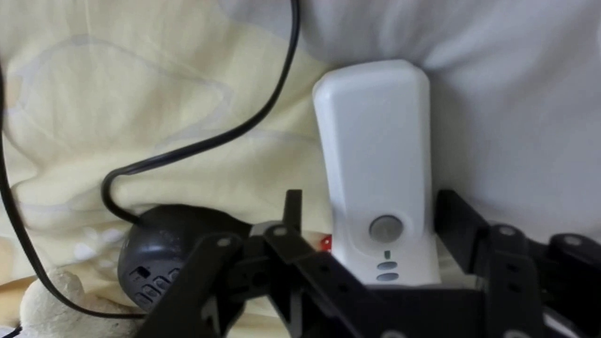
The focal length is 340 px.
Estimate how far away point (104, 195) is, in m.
0.20
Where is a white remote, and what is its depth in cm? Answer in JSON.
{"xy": [380, 155], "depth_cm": 14.4}
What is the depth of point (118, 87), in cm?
16.9
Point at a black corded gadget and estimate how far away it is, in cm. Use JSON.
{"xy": [162, 241], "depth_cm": 19.2}
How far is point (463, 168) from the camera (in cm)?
15.8
